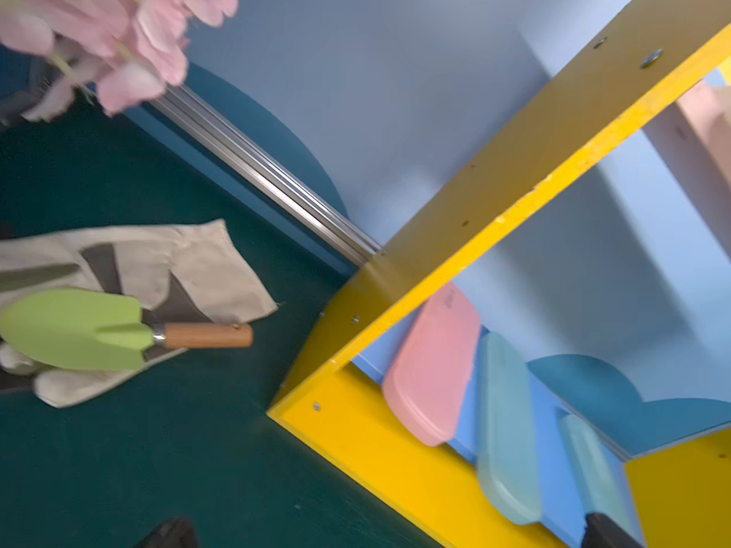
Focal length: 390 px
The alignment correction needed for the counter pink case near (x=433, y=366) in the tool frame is 4.0 centimetres to the right and 12.1 centimetres down.
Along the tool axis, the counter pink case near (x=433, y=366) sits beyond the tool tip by 22.9 centimetres.
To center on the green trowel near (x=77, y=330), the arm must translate left.
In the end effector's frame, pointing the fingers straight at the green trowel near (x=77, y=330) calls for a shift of 25.0 centimetres to the left and 7.2 centimetres down.
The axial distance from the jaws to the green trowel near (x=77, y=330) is 20.7 centimetres.
